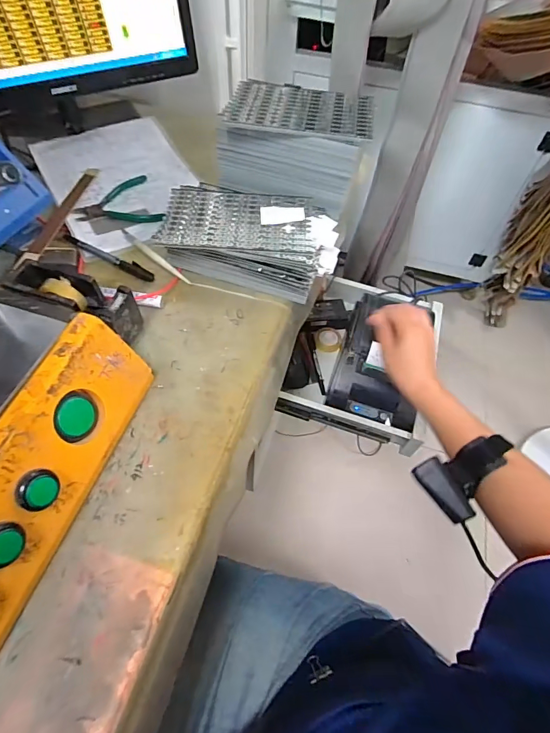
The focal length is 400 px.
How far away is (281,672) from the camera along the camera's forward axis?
47.2 cm

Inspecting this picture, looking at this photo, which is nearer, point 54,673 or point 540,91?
point 54,673

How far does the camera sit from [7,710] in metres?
0.288

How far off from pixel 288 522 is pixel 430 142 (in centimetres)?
105.4

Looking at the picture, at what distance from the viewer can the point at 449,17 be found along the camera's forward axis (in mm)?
757

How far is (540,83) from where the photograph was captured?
3.384 feet

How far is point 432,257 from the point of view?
155.8 cm

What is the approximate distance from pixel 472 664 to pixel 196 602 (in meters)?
0.236

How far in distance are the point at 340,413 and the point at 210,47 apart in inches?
27.60

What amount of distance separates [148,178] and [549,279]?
1.649 metres

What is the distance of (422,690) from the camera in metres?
0.239

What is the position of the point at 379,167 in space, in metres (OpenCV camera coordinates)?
(0.273, -0.523, 1.041)

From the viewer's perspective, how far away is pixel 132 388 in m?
0.411

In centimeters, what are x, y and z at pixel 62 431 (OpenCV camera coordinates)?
(-18.8, 5.8, 35.1)

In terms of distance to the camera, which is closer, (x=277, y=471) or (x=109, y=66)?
(x=109, y=66)

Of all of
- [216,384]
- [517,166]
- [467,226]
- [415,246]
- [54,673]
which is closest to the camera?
[54,673]

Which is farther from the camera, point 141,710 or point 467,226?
point 467,226

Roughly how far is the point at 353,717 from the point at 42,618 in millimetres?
247

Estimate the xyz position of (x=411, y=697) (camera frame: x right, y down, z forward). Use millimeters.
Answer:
(82, 198, 238)

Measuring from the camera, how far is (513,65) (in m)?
0.955

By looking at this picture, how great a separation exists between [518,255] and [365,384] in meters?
0.854

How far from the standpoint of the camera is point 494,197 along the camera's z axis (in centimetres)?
128.9

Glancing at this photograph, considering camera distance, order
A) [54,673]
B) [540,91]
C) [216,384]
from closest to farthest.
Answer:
1. [54,673]
2. [216,384]
3. [540,91]
